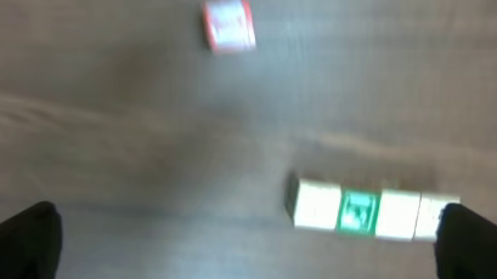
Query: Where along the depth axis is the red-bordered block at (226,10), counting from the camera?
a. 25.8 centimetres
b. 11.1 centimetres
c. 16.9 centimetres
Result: a. 25.8 centimetres
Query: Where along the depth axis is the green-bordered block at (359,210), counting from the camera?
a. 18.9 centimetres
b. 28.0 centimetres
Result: b. 28.0 centimetres
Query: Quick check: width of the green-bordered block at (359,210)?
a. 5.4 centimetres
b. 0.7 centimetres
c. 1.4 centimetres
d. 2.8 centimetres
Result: d. 2.8 centimetres
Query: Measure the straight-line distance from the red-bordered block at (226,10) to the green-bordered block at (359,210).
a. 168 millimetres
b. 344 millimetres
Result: a. 168 millimetres
